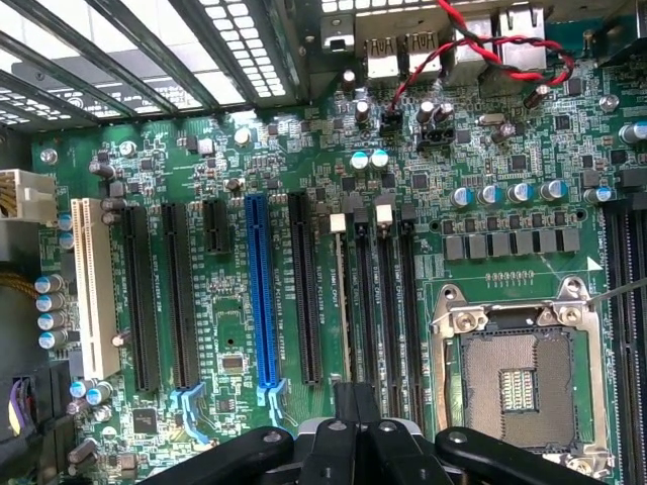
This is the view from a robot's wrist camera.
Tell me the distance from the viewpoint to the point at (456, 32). Its depth is about 15.8 cm.
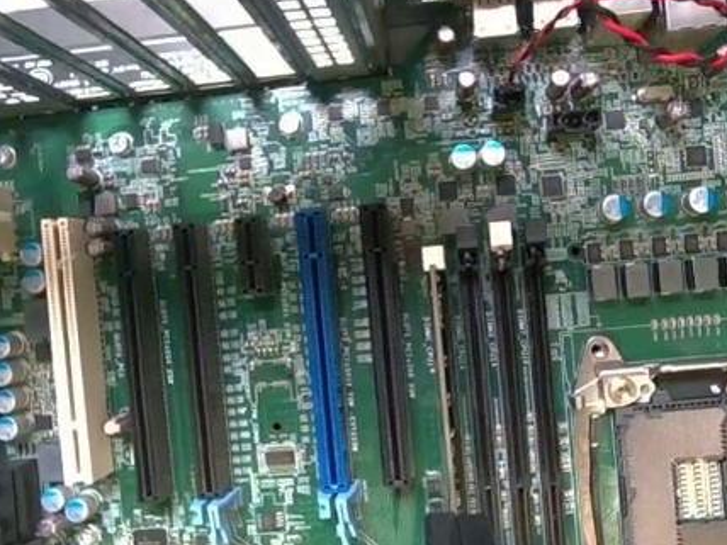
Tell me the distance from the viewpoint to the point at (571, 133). Its depth is about 20.8 cm.
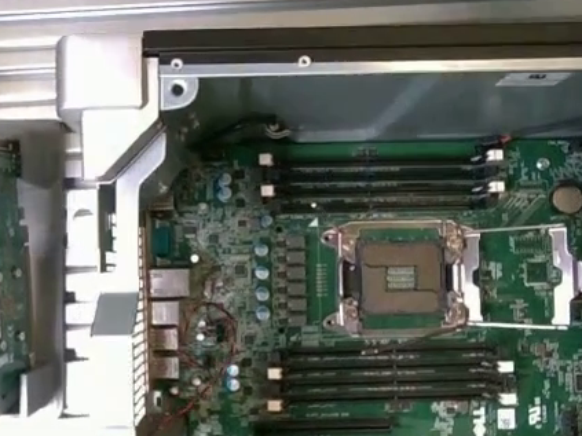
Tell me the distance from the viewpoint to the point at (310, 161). Its depth is about 36.9 cm.
